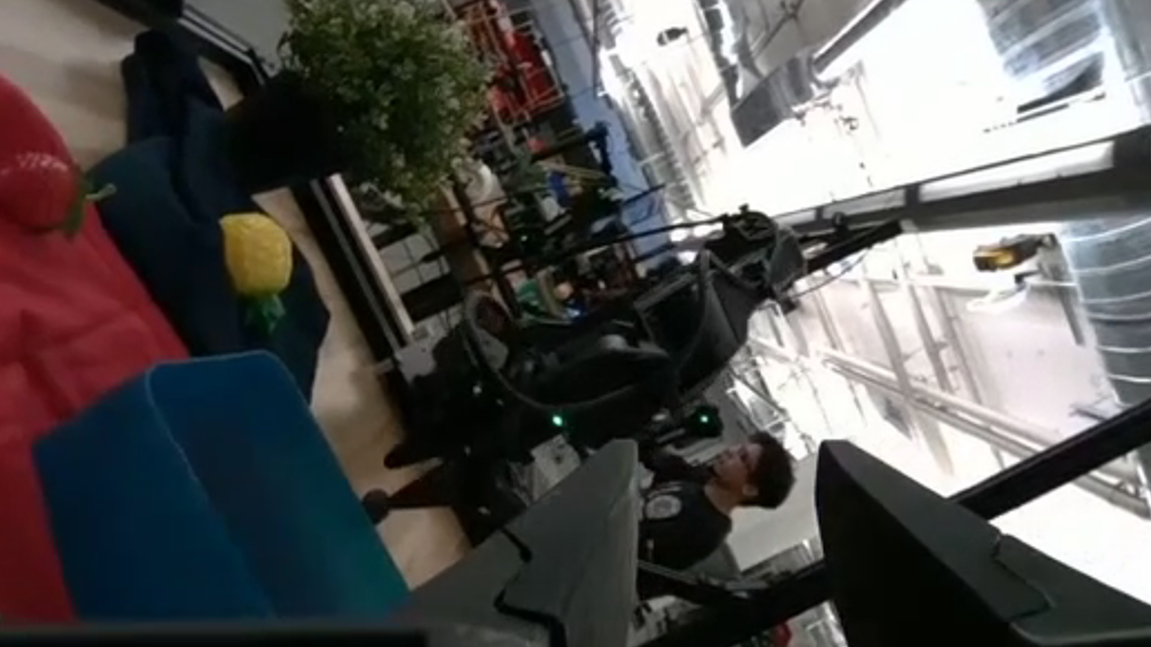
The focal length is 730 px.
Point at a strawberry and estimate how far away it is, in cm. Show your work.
Position in the image: (32, 186)
Edge pixels: (18, 221), (58, 157)
Apparent size = sqrt((58 - 18)^2 + (221 - 157)^2) = 75 px
True size ≈ 3.4 cm
Distance from the camera = focal length * true size / apparent size = 730 * 3.4 / 75 = 33.1 cm
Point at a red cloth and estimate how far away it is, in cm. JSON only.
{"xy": [61, 326], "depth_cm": 32.1}
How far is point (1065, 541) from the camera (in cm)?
369.8
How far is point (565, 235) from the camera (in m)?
1.878
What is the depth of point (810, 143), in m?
4.337
